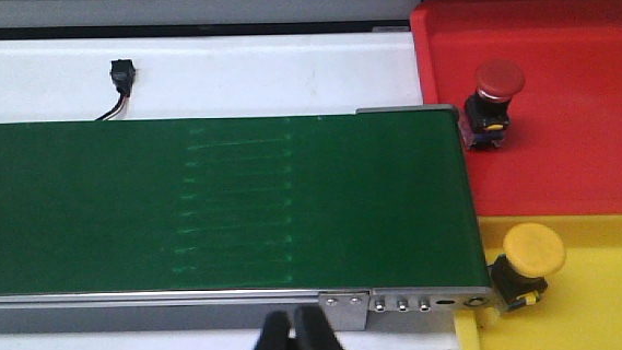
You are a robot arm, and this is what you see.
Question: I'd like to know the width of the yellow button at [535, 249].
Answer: roughly 3.5 cm

